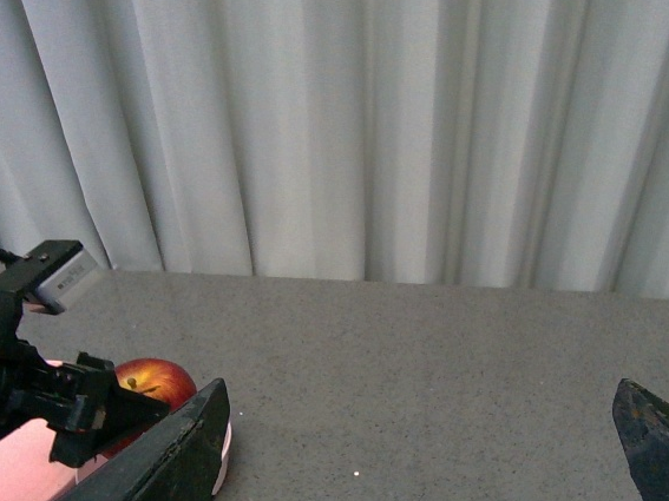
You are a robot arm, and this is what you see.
side shift to align with the apple @ column 158, row 378 = left 174 millimetres
axial distance tip to the apple @ column 158, row 378 = 200 millimetres
